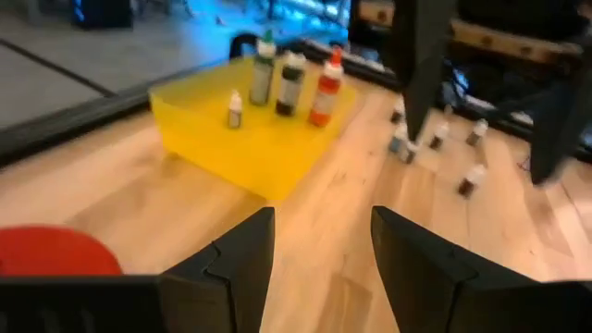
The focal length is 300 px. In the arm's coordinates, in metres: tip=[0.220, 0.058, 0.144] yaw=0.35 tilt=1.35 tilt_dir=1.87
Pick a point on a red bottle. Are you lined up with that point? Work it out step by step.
Red bottle: pixel (329, 81)
Spot straight below the gripper: below the image
Gap right in the image ≈ 0.049 m
Gap up in the image ≈ 0.368 m
Image right, in the arm's axes = (cos(yaw), sin(yaw)) = (cos(0.35), sin(0.35)) = (0.939, 0.343)
Image up, in the arm's axes = (-sin(yaw), cos(yaw)) = (-0.343, 0.939)
Move = gap right * image right + gap up * image up = 0.049 * (0.939, 0.343) + 0.368 * (-0.343, 0.939) = (-0.080, 0.362) m
Target = tip + move = (0.220, 0.058) + (-0.080, 0.362) = (0.140, 0.420) m
Distance to move = sqrt((-0.080)^2 + 0.362^2) = 0.371 m
Lined up (within 0.02 m)? 0.371 >= 0.02, so no
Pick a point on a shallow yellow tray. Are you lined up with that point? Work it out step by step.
Shallow yellow tray: pixel (262, 155)
Spot straight below the gripper: below the image
Gap right in the image ≈ -0.028 m
Gap up in the image ≈ 0.178 m
Image right, in the arm's axes = (cos(yaw), sin(yaw)) = (cos(0.35), sin(0.35)) = (0.939, 0.343)
Image up, in the arm's axes = (-sin(yaw), cos(yaw)) = (-0.343, 0.939)
Move = gap right * image right + gap up * image up = -0.028 * (0.939, 0.343) + 0.178 * (-0.343, 0.939) = (-0.087, 0.158) m
Target = tip + move = (0.220, 0.058) + (-0.087, 0.158) = (0.133, 0.216) m
Distance to move = sqrt((-0.087)^2 + 0.158^2) = 0.180 m
Lined up (within 0.02 m)? 0.180 >= 0.02, so no
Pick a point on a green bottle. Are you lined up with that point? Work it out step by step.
Green bottle: pixel (265, 46)
Spot straight below the gripper: below the image
Gap right in the image ≈ -0.054 m
Gap up in the image ≈ 0.400 m
Image right, in the arm's axes = (cos(yaw), sin(yaw)) = (cos(0.35), sin(0.35)) = (0.939, 0.343)
Image up, in the arm's axes = (-sin(yaw), cos(yaw)) = (-0.343, 0.939)
Move = gap right * image right + gap up * image up = -0.054 * (0.939, 0.343) + 0.400 * (-0.343, 0.939) = (-0.188, 0.357) m
Target = tip + move = (0.220, 0.058) + (-0.188, 0.357) = (0.032, 0.415) m
Distance to move = sqrt((-0.188)^2 + 0.357^2) = 0.403 m
Lined up (within 0.02 m)? 0.403 >= 0.02, so no
